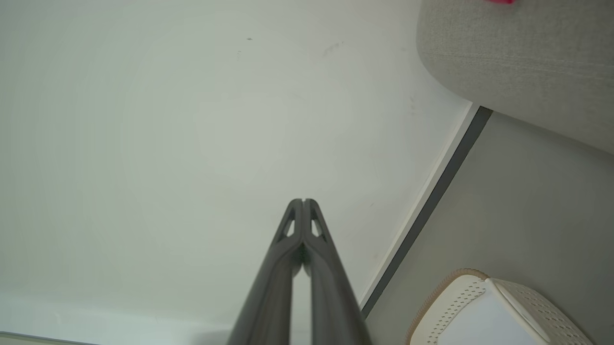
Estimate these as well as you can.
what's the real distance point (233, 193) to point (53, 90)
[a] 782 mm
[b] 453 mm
b
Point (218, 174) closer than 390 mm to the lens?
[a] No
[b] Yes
a
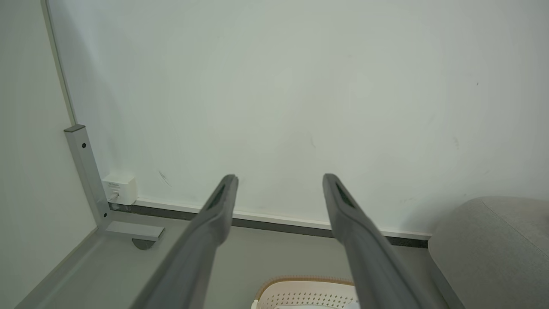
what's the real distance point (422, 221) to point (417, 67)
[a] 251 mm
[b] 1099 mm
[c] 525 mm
c
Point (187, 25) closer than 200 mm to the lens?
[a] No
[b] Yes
a
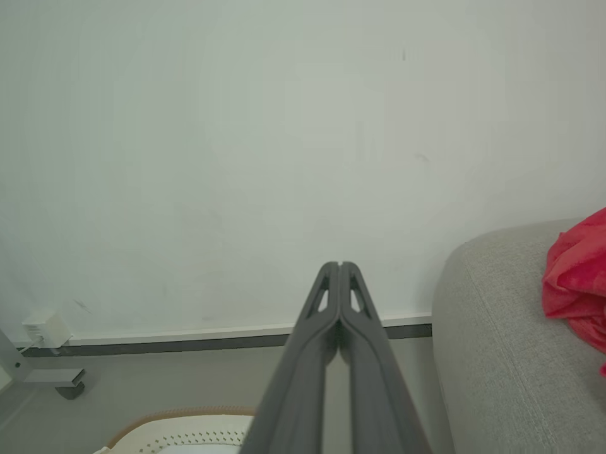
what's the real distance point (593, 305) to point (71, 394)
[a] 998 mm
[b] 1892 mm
a
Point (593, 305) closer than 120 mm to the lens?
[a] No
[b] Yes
a
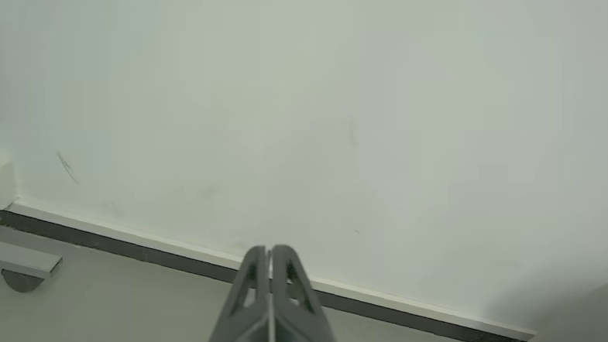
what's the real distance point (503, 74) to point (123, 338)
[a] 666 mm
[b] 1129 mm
a
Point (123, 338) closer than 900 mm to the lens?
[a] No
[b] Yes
b
